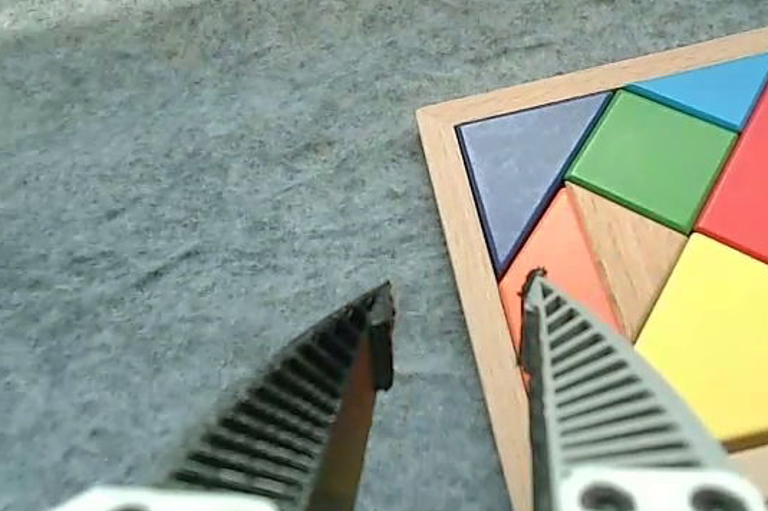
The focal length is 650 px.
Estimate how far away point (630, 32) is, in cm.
21.1
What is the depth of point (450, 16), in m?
0.223
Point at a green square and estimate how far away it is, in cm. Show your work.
Location: (653, 158)
Opposite edges: (595, 129), (712, 184)
Span in the image = √((712 - 595)² + (184 - 129)²) = 129 px
Physical span ≈ 3.4 cm
Depth = focal length × physical span / span in the image = 650 × 3.4 / 129 = 17.1 cm
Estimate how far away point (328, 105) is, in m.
0.207
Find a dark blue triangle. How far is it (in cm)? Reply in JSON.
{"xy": [520, 154], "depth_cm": 18.3}
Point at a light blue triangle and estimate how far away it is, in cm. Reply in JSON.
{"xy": [721, 94], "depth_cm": 18.5}
